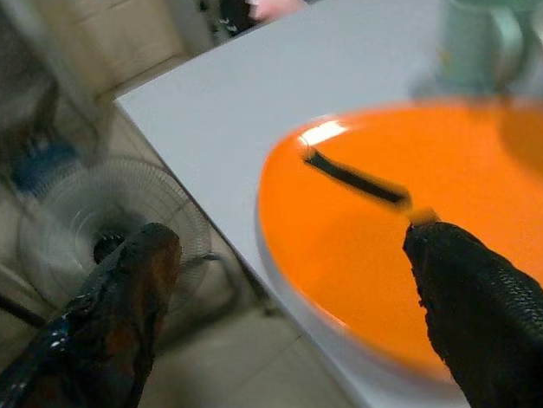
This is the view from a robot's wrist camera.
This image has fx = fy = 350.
nearer to lens (the spot at pixel (x=371, y=348) / the spot at pixel (x=345, y=219)): spot at pixel (x=371, y=348)
nearer to lens (the spot at pixel (x=69, y=236) / the spot at pixel (x=528, y=235)): spot at pixel (x=528, y=235)
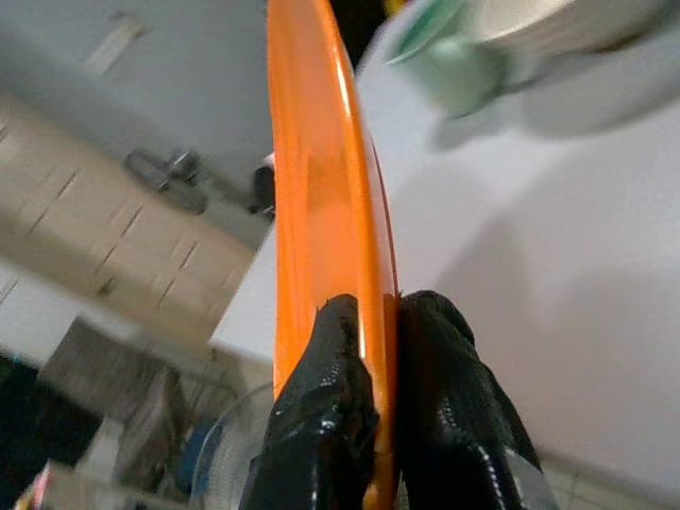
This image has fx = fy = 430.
nearer to lens (the spot at pixel (x=393, y=367) / the spot at pixel (x=521, y=121)): spot at pixel (x=393, y=367)
nearer to lens (the spot at pixel (x=619, y=78) / the spot at pixel (x=493, y=121)): spot at pixel (x=619, y=78)
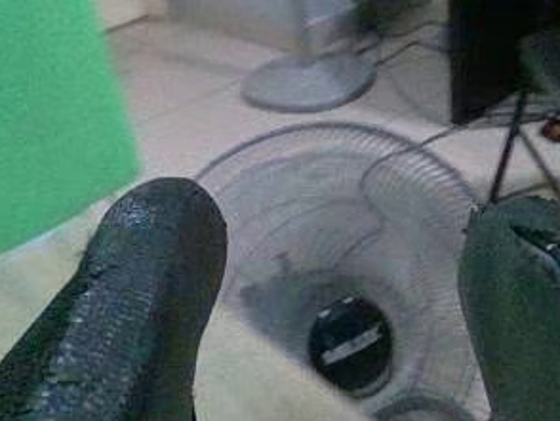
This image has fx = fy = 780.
nearer to lens (the spot at pixel (x=406, y=174) / the spot at pixel (x=155, y=263)): spot at pixel (x=155, y=263)
nearer to lens (the spot at pixel (x=147, y=387) / the spot at pixel (x=145, y=187)): spot at pixel (x=147, y=387)
